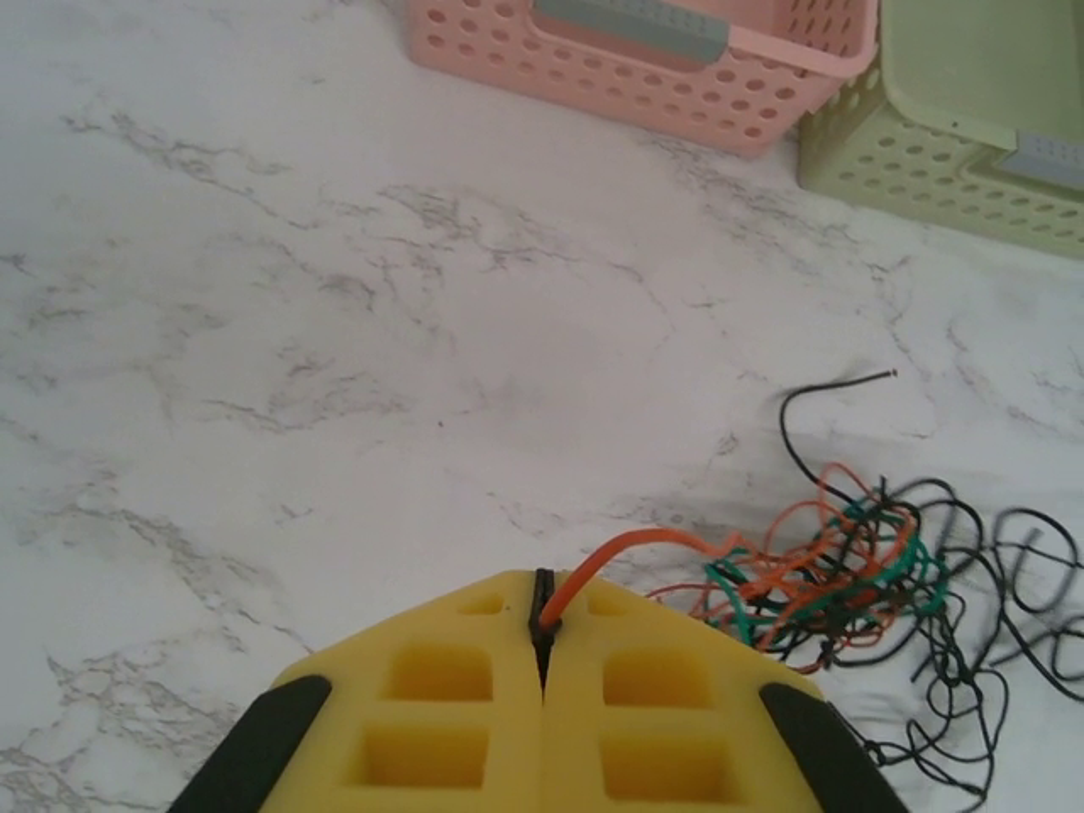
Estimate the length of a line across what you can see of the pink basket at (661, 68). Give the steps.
Physical size ≈ 17.9 cm
Edges: (466, 77), (852, 77)
Size in pixels = 852 - 466 = 386 px
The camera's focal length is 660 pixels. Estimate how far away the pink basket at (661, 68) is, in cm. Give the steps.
Distance = focal length * physical size / size in pixels = 660 * 17.9 / 386 = 30.6 cm
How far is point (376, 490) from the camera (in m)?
0.28
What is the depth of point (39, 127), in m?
0.29
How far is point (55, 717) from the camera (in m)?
0.24
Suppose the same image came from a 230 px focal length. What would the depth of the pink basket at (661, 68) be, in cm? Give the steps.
Distance = focal length * physical size / size in pixels = 230 * 17.9 / 386 = 10.7 cm
